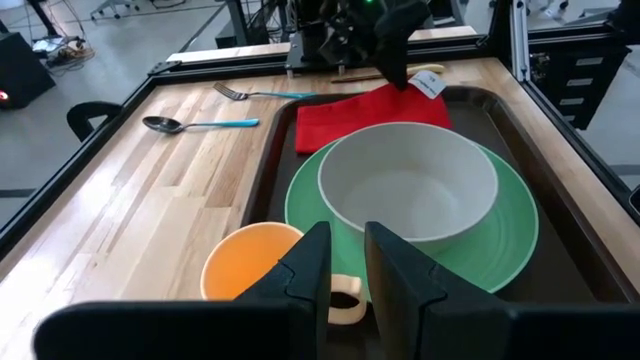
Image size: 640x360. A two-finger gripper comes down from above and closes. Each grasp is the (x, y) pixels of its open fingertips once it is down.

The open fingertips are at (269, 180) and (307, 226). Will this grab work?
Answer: No

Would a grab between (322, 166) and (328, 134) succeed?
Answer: No

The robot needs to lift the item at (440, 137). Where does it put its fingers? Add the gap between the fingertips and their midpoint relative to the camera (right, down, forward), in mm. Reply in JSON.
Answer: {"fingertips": [[422, 276], [424, 234]], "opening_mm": 43, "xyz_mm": [87, 61, 278]}

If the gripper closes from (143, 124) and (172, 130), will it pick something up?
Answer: No

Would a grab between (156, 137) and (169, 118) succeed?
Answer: Yes

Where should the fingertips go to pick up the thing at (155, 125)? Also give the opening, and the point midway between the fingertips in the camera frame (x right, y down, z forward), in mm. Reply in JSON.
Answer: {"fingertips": [[160, 140], [170, 115]], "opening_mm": 79, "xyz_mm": [-273, -97, 564]}

